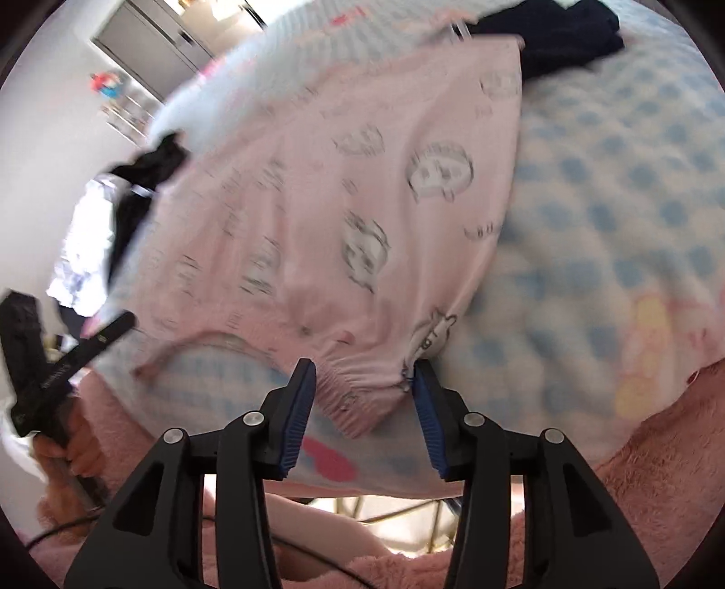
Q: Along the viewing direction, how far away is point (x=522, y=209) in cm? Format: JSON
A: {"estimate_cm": 11.9}
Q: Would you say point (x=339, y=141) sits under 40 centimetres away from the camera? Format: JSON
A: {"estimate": true}
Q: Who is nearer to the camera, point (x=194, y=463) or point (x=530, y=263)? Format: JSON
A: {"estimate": "point (x=194, y=463)"}
